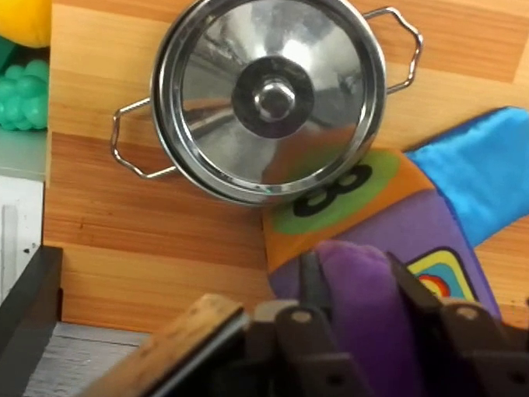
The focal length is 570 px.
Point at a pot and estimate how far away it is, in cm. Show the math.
Position in the image: (268, 88)
Edge pixels: (169, 28), (363, 155)
Apparent span = sqrt((363 - 169)**2 + (155 - 28)**2) = 232 px
True span ~ 10.4 cm
Depth = focal length * true span / apparent span = 570 * 10.4 / 232 = 25.6 cm
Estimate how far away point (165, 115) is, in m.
0.255
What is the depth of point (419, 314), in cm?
13.4
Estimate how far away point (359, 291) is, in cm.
14.6
